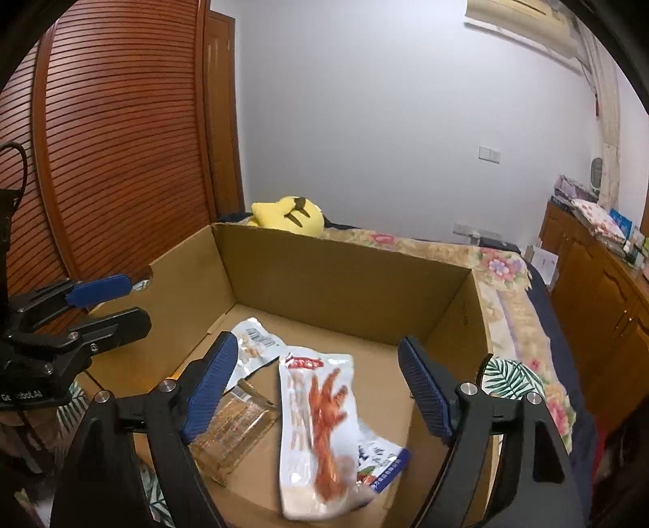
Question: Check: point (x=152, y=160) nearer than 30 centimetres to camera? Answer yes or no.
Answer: no

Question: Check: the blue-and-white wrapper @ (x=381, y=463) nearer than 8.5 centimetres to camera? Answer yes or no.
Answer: no

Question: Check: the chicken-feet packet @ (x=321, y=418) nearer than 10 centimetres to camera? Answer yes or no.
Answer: no

